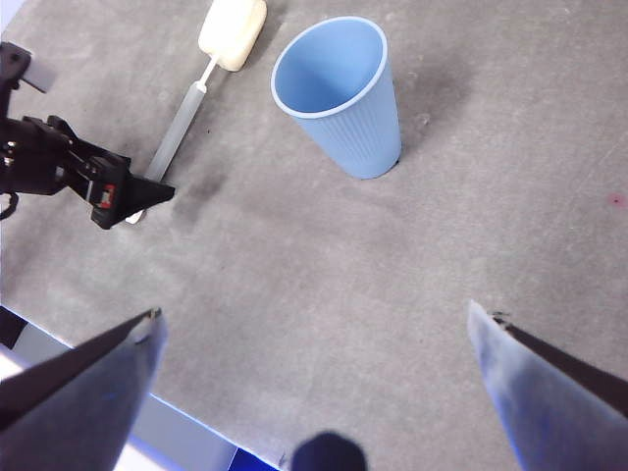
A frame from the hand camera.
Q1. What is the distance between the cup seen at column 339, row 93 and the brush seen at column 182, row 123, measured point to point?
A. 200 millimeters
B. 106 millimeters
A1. A. 200 millimeters

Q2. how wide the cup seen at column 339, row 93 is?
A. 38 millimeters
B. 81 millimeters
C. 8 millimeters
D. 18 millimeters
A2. B. 81 millimeters

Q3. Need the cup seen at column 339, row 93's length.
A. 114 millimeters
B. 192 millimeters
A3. A. 114 millimeters

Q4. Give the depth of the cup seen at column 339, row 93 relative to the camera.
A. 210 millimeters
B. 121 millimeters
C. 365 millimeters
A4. C. 365 millimeters

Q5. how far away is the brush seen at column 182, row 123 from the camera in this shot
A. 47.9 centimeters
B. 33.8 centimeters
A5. A. 47.9 centimeters

